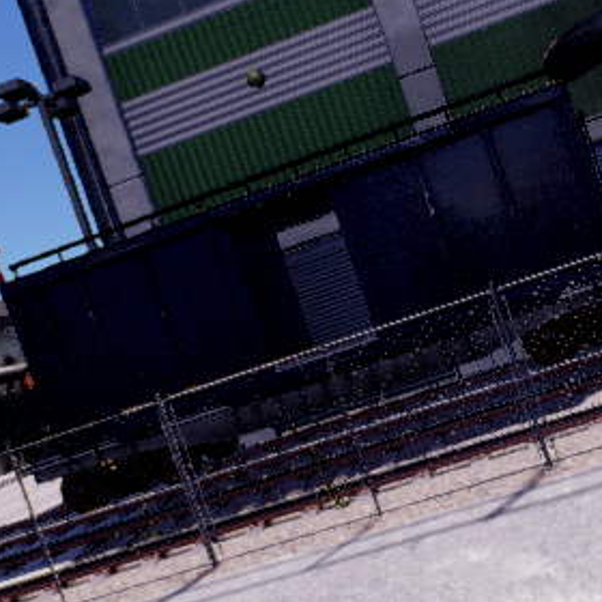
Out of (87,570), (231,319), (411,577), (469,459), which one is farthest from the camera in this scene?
(231,319)

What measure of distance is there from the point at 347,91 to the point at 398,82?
1.32 metres

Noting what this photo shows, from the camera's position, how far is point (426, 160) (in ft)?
39.4

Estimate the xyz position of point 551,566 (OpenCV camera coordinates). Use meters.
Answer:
(2.07, 2.19, 5.32)

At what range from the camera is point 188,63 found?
61.4 feet

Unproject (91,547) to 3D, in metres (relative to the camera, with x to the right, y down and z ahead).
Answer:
(-3.27, 4.06, 12.09)

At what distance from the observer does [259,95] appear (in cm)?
1821

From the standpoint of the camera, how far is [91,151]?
20421 mm

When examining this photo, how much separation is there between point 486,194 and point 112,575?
8.20 meters

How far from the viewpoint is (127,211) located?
19132 millimetres

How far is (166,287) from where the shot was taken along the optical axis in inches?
532

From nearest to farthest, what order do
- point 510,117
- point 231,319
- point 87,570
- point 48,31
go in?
1. point 87,570
2. point 510,117
3. point 231,319
4. point 48,31

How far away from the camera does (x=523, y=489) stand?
702 centimetres

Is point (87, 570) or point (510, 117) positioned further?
point (510, 117)

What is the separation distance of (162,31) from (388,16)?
5.88 metres

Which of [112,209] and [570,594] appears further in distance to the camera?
[112,209]

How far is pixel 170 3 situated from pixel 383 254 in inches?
415

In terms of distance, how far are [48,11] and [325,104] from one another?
298 inches

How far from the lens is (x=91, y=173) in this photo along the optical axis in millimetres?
20388

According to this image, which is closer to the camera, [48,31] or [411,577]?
[411,577]

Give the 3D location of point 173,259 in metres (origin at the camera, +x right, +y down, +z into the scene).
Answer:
(-2.19, -0.75, 13.44)

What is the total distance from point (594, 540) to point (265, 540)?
439 cm

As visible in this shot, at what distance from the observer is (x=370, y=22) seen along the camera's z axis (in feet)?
56.8
